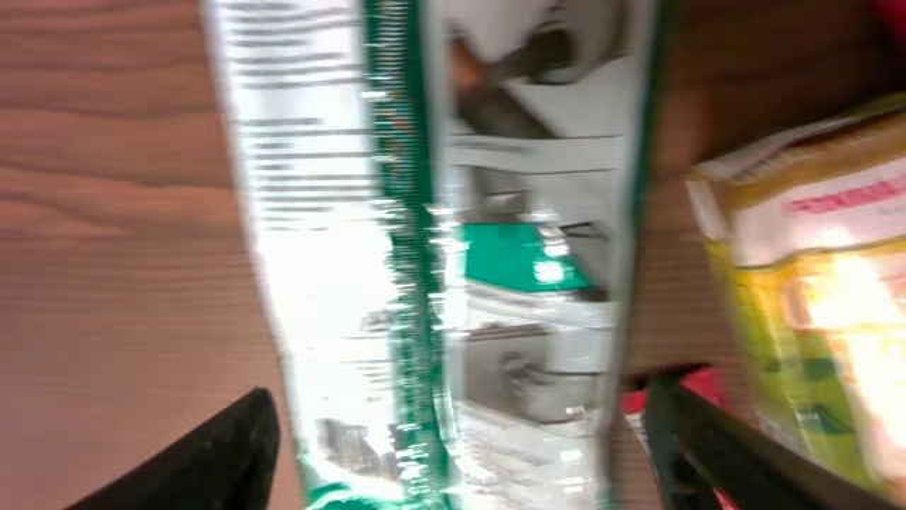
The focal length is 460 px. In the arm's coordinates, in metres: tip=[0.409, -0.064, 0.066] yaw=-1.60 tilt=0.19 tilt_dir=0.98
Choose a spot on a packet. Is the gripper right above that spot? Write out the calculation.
Packet: pixel (800, 197)
Where the gripper would land: (483, 280)
Gap right in the image ≈ 0.077 m
Gap up in the image ≈ 0.041 m
Image right, in the arm's axes = (cos(yaw), sin(yaw)) = (cos(-1.60), sin(-1.60)) = (-0.029, -1.000)
Image up, in the arm's axes = (-sin(yaw), cos(yaw)) = (1.000, -0.029)
Move = gap right × image right + gap up × image up = 0.077 × (-0.029, -1.000) + 0.041 × (1.000, -0.029) = (0.039, -0.078) m
Target = tip + move = (0.409, -0.064) + (0.039, -0.078) = (0.448, -0.142) m
Distance to move = √(0.039² + (-0.078)²) = 0.087 m
Lined up (within 0.02 m)? 0.087 ≥ 0.02, so no
